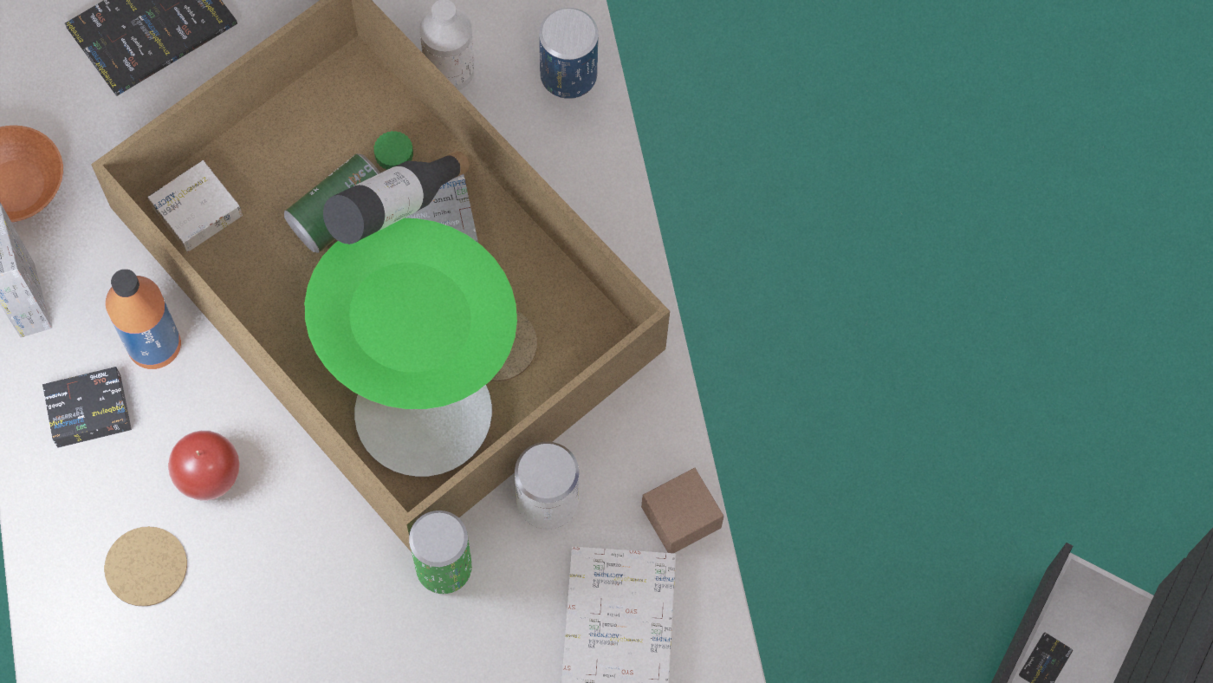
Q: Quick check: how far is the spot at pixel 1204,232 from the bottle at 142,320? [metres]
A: approx 2.0 metres
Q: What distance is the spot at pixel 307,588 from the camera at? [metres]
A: The camera is 2.5 metres from the spot at pixel 307,588.
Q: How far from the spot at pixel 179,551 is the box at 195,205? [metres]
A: About 0.4 metres, straight-line.
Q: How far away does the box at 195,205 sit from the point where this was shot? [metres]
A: It's roughly 2.7 metres from the lens.
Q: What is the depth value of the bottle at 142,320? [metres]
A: That's 2.5 metres.
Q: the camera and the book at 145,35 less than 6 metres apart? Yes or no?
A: Yes
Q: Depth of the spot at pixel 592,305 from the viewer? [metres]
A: About 2.6 metres.
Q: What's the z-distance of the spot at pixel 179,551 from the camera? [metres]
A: Estimated at 2.5 metres.
